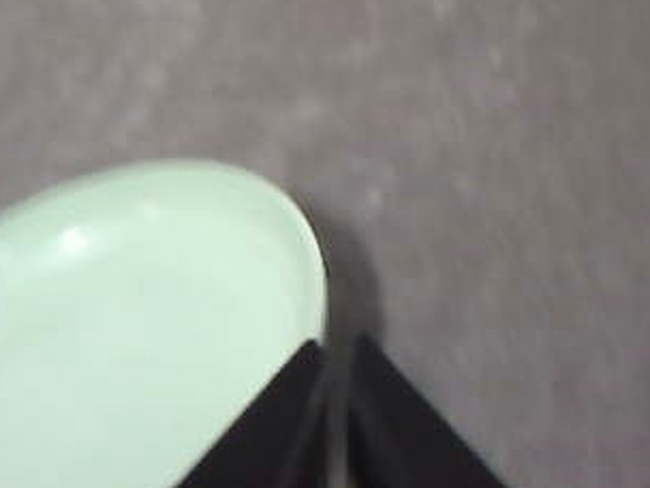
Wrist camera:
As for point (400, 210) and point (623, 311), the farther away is point (400, 210).
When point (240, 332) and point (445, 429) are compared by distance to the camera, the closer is point (445, 429).
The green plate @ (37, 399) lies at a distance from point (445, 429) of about 26.7 cm.
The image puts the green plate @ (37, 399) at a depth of 33.9 cm.
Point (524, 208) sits 32.5 cm from the camera.
